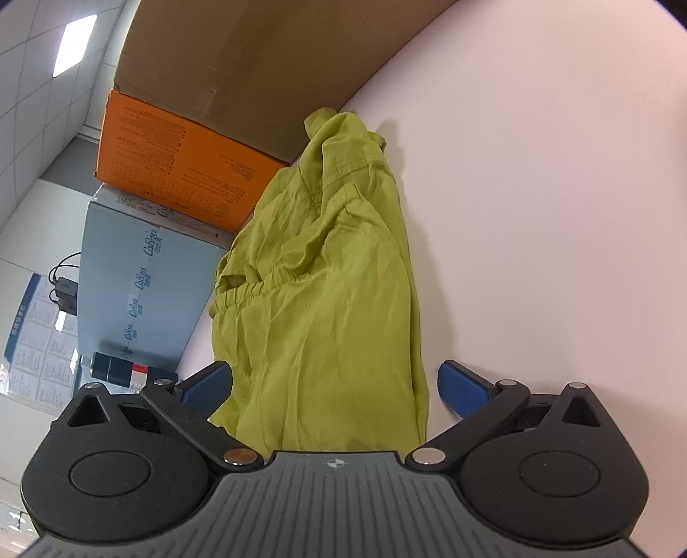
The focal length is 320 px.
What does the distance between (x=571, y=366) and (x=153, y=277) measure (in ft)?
1.997

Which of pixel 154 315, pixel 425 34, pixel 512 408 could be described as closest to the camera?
pixel 512 408

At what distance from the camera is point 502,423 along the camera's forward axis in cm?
6.7

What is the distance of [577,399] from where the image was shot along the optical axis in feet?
0.226

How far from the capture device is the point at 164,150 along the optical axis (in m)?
0.385

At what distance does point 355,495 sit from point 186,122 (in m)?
0.436

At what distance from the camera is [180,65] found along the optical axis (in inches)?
10.71

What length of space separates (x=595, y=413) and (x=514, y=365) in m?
0.074

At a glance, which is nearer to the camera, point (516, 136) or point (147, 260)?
point (516, 136)

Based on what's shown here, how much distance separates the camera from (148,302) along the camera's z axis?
1.862 feet

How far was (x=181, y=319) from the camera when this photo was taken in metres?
0.625

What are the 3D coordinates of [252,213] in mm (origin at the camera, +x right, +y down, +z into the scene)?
(-134, -123, 517)

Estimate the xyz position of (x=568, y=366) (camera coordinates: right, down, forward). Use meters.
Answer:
(0.104, 0.035, 0.110)

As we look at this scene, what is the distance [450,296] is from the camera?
176mm

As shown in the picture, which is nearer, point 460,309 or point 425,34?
point 460,309

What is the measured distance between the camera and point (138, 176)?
0.423m

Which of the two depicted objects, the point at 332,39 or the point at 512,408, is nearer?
the point at 512,408

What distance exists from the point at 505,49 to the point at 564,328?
0.214 metres

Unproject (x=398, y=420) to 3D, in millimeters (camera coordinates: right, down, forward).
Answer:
(34, 69, 155)

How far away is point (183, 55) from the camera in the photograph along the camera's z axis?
261 millimetres

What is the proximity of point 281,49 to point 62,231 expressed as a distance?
10.586 feet

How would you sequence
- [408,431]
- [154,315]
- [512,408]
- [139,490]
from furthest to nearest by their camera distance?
[154,315], [408,431], [512,408], [139,490]

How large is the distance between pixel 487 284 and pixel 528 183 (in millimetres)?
63
